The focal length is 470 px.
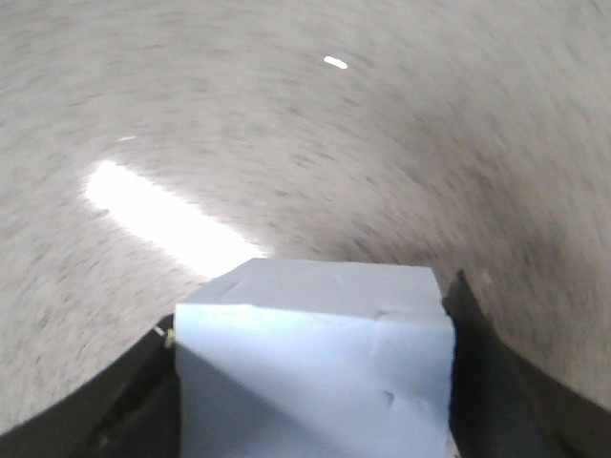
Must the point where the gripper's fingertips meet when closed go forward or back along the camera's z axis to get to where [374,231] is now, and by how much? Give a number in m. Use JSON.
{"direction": "forward", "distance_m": 0.100}

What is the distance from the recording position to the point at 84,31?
0.724 feet

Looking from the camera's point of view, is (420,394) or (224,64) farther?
(224,64)

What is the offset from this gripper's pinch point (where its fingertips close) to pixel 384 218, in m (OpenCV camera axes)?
(0.035, -0.032, 0.099)

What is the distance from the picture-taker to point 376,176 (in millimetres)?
215

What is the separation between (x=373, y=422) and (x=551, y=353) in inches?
6.34

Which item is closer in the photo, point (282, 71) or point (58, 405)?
point (58, 405)

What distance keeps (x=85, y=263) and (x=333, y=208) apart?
0.120 meters

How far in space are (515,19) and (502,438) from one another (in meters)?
0.197

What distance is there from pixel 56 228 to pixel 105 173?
0.116ft

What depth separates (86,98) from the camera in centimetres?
22.2

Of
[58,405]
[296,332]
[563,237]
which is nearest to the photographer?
[58,405]

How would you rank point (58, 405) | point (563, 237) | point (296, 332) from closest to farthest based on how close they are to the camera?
point (58, 405) < point (296, 332) < point (563, 237)

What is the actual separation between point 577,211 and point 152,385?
0.198 metres

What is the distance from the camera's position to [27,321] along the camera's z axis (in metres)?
0.227

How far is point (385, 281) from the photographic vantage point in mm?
117

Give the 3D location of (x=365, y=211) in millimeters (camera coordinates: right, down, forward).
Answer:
(29, -3, 216)

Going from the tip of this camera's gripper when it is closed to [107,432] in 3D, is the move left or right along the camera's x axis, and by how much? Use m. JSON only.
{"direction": "left", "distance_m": 0.030}

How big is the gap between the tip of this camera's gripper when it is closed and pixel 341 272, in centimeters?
2.0

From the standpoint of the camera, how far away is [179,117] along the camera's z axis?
220 mm

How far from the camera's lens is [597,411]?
0.066m

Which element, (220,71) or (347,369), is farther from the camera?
(220,71)

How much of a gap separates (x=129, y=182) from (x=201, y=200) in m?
0.035

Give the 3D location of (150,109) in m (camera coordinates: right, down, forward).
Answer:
(-0.071, -0.051, 0.220)

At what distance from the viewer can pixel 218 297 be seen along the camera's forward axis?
100 mm

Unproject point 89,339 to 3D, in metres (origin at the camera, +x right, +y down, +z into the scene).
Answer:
(-0.101, 0.058, 0.225)

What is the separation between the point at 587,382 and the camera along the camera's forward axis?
0.213m
